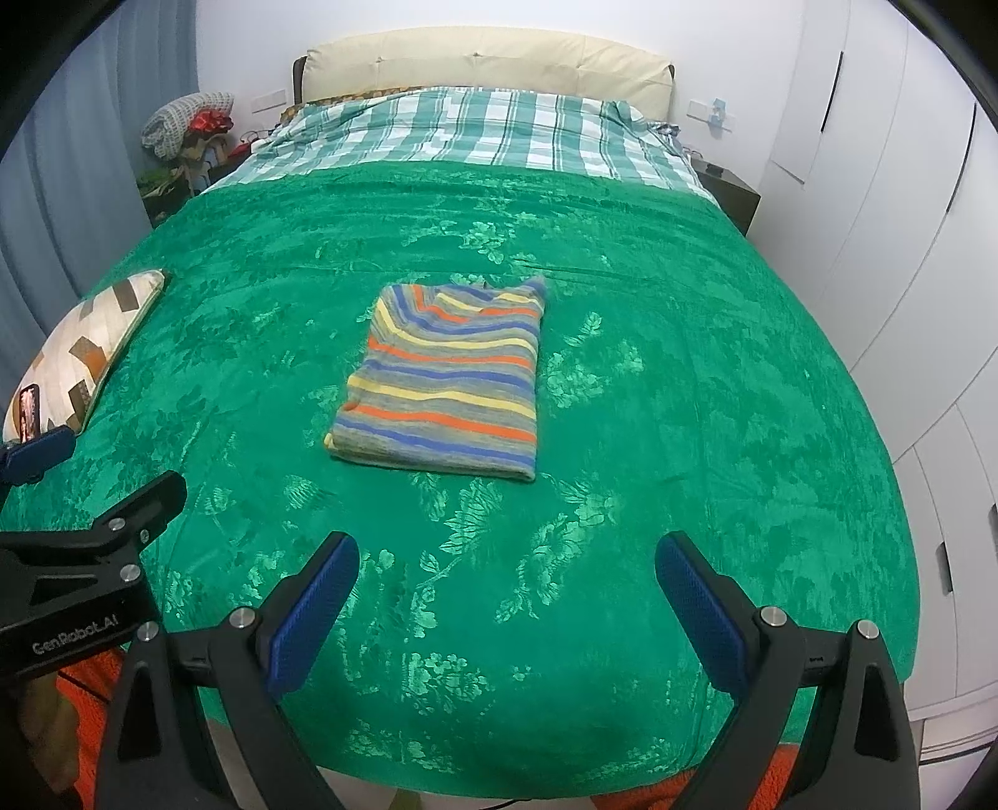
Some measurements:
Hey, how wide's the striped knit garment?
approx. 18.5 centimetres

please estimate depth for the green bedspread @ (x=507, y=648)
approx. 26.0 centimetres

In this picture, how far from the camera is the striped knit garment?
approx. 37.9 centimetres

